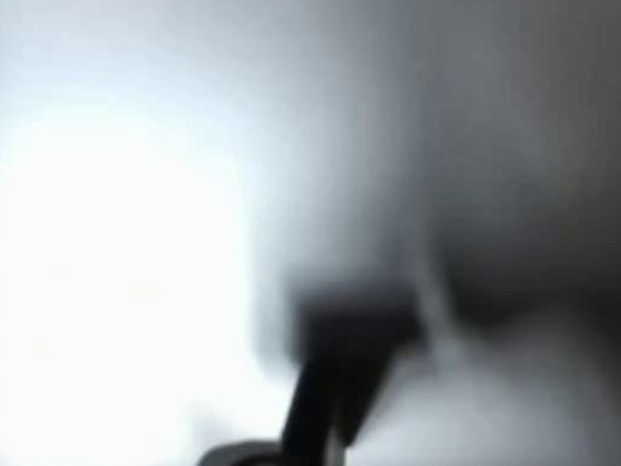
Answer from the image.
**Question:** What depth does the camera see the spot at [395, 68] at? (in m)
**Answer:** 0.142 m.

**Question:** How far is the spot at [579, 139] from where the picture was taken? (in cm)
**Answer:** 14.1 cm.

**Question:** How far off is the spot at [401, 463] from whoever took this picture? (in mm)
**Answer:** 159 mm.

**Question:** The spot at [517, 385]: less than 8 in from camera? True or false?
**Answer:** True.

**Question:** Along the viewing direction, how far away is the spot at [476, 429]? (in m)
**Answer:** 0.156 m.

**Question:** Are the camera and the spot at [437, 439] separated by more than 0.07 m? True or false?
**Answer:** True.

